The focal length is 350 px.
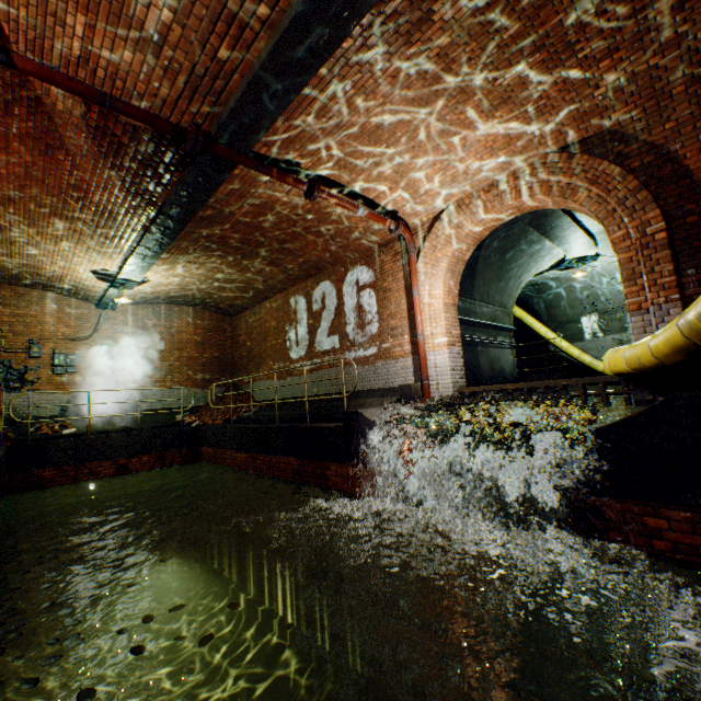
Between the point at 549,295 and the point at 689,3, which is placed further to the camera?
the point at 549,295

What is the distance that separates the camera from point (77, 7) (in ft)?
12.0

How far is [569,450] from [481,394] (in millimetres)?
3487

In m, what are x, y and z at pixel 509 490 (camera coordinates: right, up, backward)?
(2.08, -1.82, -4.57)

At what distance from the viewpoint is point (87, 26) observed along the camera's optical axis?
12.6ft

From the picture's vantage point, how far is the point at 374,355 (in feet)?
30.3

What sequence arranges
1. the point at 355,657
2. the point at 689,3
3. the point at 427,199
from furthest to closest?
the point at 427,199, the point at 355,657, the point at 689,3

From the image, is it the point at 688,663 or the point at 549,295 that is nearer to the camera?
the point at 688,663

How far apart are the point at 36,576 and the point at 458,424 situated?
1091 centimetres

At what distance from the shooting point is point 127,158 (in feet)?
18.6

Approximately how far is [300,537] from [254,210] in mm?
7126

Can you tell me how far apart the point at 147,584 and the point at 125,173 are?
35.2 feet

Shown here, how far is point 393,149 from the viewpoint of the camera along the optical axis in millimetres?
6188

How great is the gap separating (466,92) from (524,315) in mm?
11612

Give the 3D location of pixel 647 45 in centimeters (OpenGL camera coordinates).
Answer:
(383, 393, -451)

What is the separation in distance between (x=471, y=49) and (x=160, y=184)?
17.3ft

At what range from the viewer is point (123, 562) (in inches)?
390

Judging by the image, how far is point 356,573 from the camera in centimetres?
627

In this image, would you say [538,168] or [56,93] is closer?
[56,93]

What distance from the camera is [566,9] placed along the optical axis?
4.08m

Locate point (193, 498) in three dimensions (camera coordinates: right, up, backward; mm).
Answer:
(-5111, -4827, -11398)

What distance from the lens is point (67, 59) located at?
419 cm

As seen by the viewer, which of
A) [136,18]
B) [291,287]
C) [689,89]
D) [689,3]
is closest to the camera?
[136,18]
